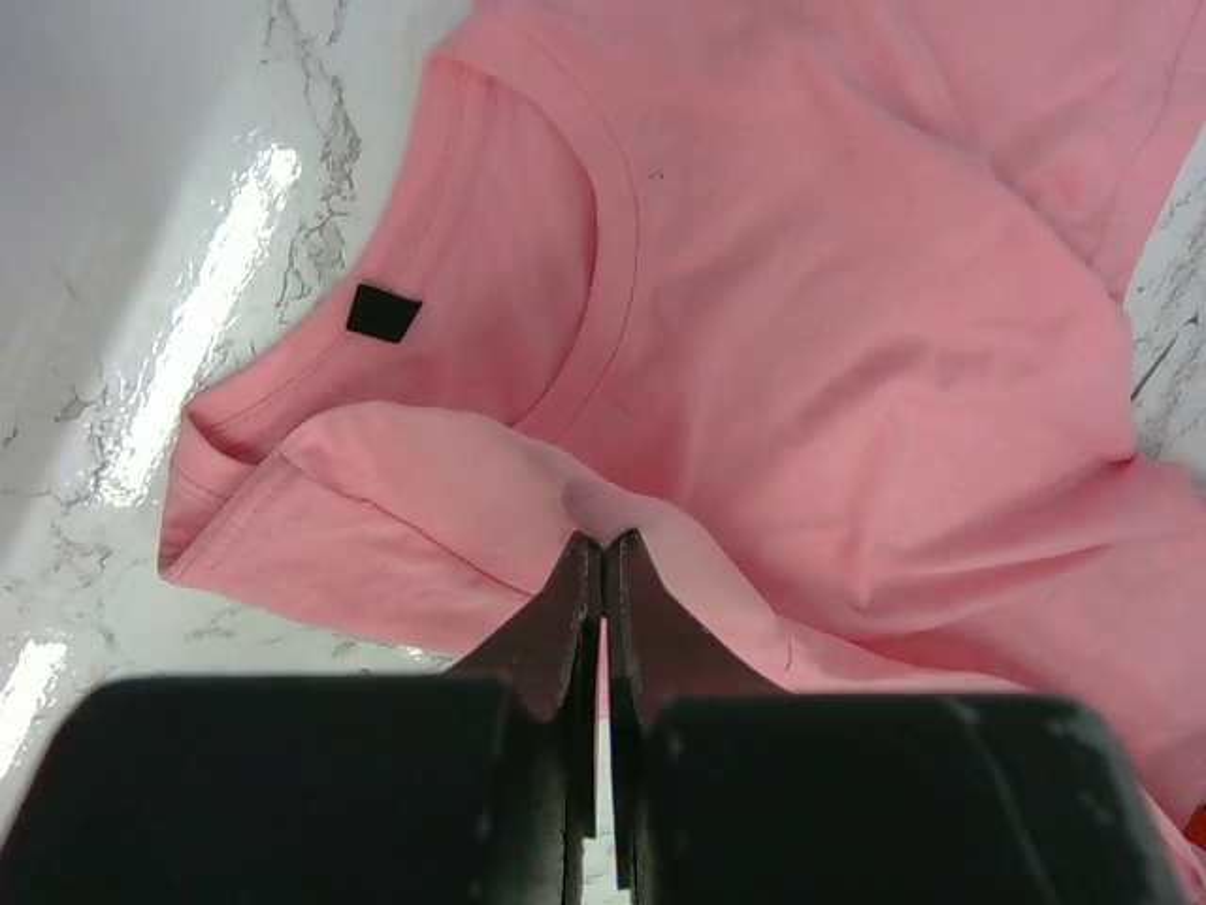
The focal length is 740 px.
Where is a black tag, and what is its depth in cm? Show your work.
Position in the image: (383, 315)
Edges: (351, 305), (410, 324)
Size in the image = sqrt((410 - 351)^2 + (324 - 305)^2) = 62 px
Actual size ≈ 1.9 cm
Distance from the camera = focal length * actual size / size in the image = 740 * 1.9 / 62 = 22.7 cm
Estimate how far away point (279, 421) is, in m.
0.251
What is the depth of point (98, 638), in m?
0.266
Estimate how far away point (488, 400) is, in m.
0.266
